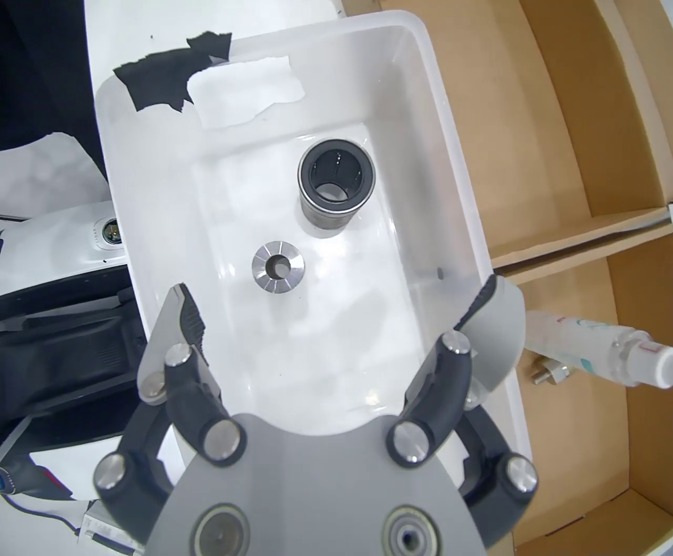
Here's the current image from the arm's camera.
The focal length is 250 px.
1. which is nearer, the bin near (457, 174) or the point at (271, 165)
The bin near (457, 174)
2. Of the point at (196, 30) and the point at (129, 476), is the latter farther from the camera? Reply YES or NO.
NO
3. What is the distance between the camera and the point at (438, 209)? No need to be exact.
0.16 m
4. How much distance separates the camera from the point at (562, 80)? No need to be exact.
0.23 m
